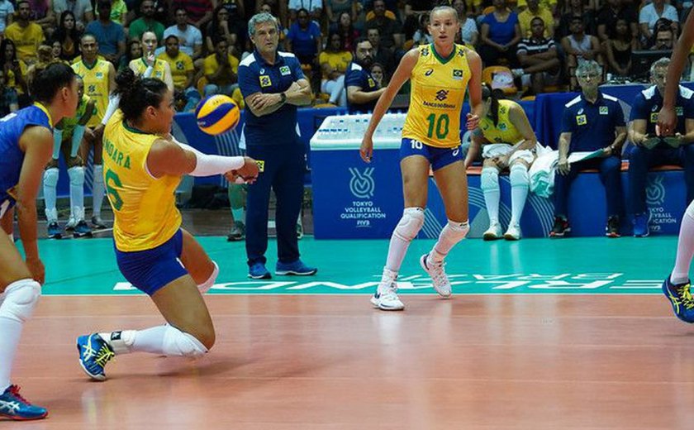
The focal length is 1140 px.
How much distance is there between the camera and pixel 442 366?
5.46 m

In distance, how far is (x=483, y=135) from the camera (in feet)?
38.2

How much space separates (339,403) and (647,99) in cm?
708

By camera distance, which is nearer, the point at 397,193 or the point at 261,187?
the point at 261,187

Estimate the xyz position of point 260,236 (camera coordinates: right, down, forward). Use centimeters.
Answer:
(-69, 17, 905)

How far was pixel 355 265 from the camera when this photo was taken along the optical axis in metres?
9.72

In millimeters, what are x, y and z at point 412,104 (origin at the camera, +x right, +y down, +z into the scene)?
(433, -728, 7516)

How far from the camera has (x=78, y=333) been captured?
6758mm

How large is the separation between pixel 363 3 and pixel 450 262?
8221mm

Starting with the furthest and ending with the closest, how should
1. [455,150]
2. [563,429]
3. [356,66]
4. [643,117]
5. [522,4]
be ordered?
[522,4] → [356,66] → [643,117] → [455,150] → [563,429]

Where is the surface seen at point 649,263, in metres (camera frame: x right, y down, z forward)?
(2.45, 0.39, 9.23)

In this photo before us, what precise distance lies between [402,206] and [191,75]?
5734mm

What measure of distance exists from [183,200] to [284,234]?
6625mm

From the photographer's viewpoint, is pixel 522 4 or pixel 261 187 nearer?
pixel 261 187

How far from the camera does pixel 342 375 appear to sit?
534 cm

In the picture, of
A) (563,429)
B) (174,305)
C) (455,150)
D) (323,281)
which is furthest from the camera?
(323,281)

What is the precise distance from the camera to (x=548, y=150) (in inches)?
461

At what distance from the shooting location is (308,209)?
14.9m

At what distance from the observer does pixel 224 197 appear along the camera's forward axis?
15375 millimetres

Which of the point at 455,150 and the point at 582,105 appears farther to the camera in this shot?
the point at 582,105

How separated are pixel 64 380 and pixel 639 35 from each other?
37.3ft

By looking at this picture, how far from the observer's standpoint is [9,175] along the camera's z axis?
505cm

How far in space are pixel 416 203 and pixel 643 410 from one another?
3023 millimetres
